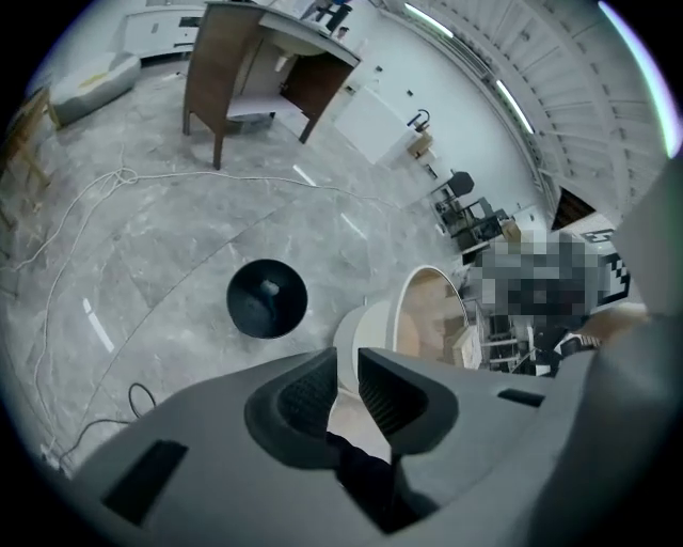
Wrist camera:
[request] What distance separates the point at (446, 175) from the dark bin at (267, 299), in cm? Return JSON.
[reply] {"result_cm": 496.8}
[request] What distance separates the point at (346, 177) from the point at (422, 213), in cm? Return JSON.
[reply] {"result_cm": 125.2}
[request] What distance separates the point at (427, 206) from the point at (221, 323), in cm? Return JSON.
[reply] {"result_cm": 268.7}
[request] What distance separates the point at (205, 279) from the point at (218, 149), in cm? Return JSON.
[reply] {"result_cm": 59.3}
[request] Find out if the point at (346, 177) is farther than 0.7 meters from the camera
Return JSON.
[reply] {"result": true}
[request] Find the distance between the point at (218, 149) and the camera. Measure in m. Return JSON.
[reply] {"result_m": 0.519}
